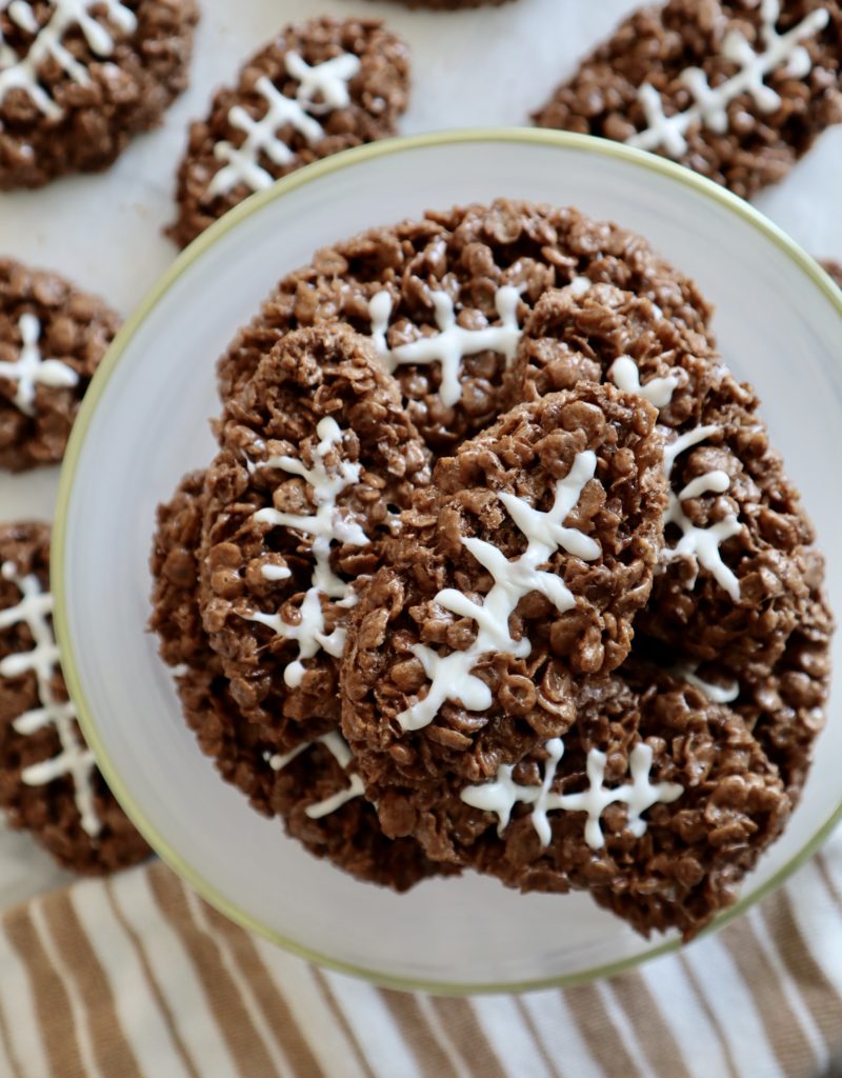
Looking at the picture, what's the actual width of the white icing stripe at pixel (503, 596)? A rough figure will do. Say it as you would aloud. -> two centimetres
Could you tell me the width of the stack of cereal treat? A rough figure will do. Say it as you would aloud. -> fifteen centimetres
So how long's the cereal treat on plate at pixel (457, 303)? A rough figure will do. Say it as you would aloud. -> nine centimetres
